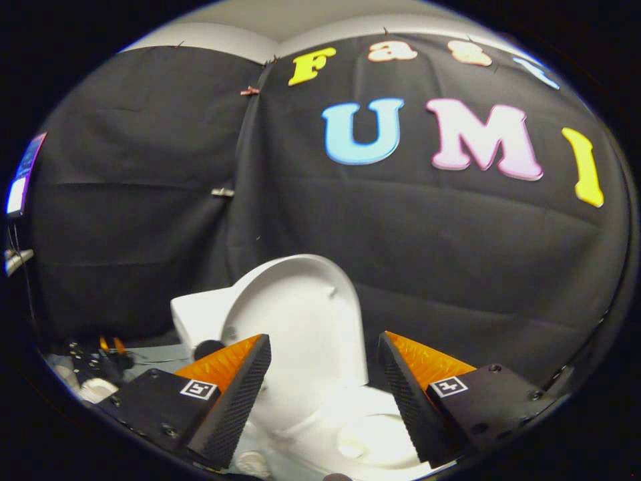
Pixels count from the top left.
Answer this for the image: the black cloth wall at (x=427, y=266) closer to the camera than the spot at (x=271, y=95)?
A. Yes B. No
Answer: A. Yes
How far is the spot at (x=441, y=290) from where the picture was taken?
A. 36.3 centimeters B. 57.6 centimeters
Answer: B. 57.6 centimeters
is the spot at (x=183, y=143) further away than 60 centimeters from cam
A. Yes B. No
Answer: A. Yes
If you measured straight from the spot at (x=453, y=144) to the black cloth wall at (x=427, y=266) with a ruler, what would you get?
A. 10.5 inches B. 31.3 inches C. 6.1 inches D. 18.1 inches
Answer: D. 18.1 inches
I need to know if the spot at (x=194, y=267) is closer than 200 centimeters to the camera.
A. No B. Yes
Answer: B. Yes
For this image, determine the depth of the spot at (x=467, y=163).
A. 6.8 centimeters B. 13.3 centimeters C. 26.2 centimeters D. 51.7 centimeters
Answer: D. 51.7 centimeters
